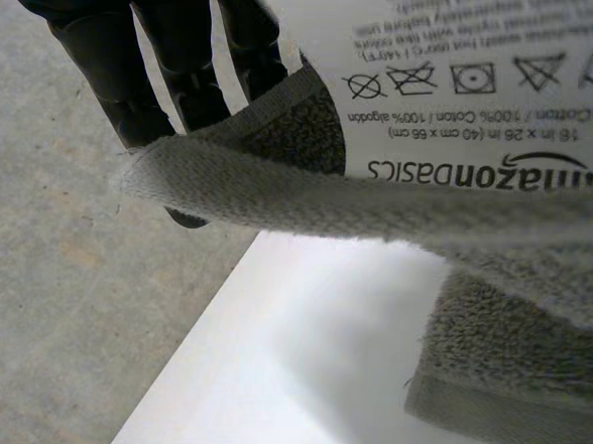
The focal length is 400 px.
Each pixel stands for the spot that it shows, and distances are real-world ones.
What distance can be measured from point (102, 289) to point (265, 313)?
22.0 centimetres

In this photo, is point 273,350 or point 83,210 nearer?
point 273,350

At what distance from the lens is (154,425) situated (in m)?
0.367

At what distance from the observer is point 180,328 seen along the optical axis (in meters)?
0.474

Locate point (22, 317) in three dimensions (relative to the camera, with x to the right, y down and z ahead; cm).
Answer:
(-28.4, 9.9, 41.2)

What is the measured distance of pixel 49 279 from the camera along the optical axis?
422 mm

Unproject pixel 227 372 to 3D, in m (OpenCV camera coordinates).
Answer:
(-0.055, 0.120, 0.316)

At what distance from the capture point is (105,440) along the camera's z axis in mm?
441

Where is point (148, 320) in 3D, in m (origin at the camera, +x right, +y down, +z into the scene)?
(-0.171, 0.115, 0.461)

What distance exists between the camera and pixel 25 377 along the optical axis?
16.27 inches

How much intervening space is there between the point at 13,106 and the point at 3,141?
3.8cm

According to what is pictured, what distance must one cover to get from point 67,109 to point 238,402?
0.361 m

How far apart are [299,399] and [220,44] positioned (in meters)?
0.437

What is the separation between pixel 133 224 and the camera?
0.456 metres

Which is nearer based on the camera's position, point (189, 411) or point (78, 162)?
point (189, 411)

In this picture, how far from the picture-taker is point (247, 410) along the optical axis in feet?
0.833

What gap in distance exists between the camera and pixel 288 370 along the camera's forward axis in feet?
0.808

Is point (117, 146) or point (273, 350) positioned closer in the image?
point (273, 350)

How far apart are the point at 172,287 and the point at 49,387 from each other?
15.9 centimetres

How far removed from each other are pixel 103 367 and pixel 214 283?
0.151 m

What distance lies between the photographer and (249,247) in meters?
0.510
